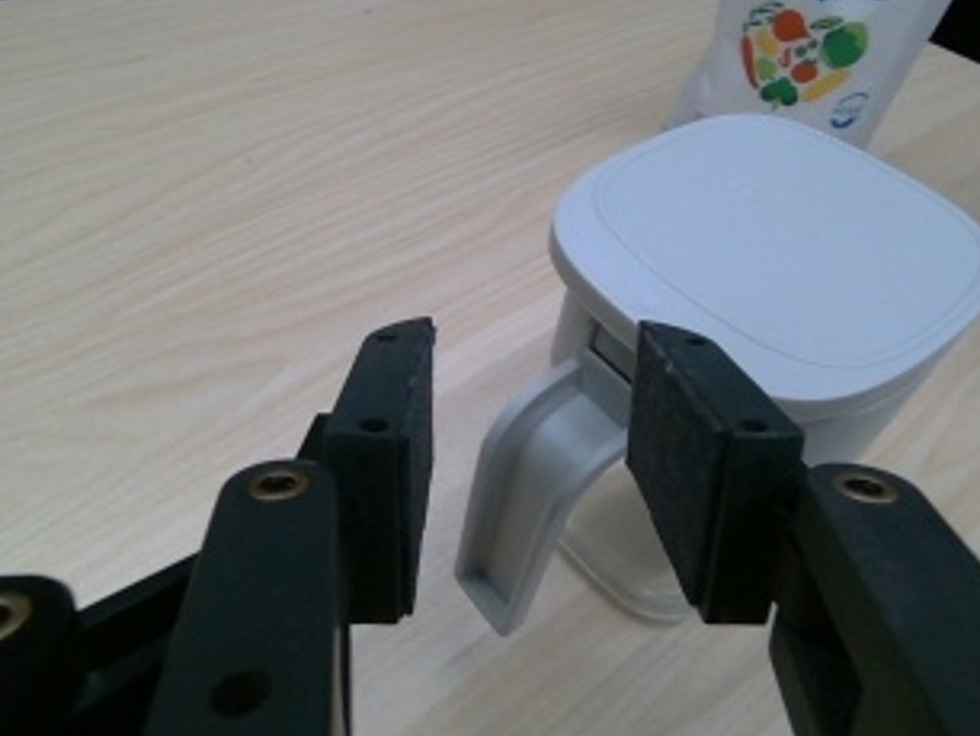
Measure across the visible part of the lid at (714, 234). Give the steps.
True size ≈ 7.6 cm
Opposite edges: (584, 179), (952, 335)
Apparent size = √((952 - 584)² + (335 - 179)²) = 400 px
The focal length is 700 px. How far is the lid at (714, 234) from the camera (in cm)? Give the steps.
Depth = focal length · true size / apparent size = 700 · 7.6 / 400 = 13.3 cm
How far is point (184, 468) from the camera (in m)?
0.226
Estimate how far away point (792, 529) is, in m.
0.078
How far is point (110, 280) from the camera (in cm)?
27.7
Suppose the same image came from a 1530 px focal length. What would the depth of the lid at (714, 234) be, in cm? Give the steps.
Depth = focal length · true size / apparent size = 1530 · 7.6 / 400 = 29.1 cm
